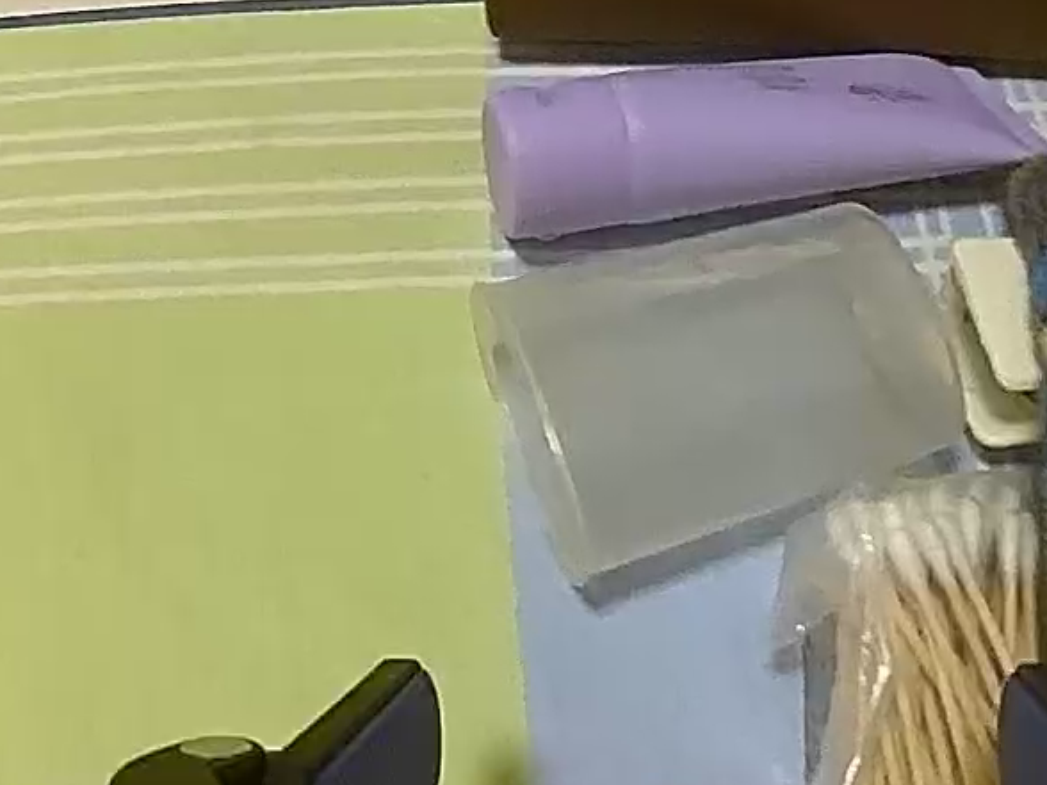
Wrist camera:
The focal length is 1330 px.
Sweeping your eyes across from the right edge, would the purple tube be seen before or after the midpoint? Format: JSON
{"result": "before"}
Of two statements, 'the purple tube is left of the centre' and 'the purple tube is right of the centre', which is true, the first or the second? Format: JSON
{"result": "the second"}
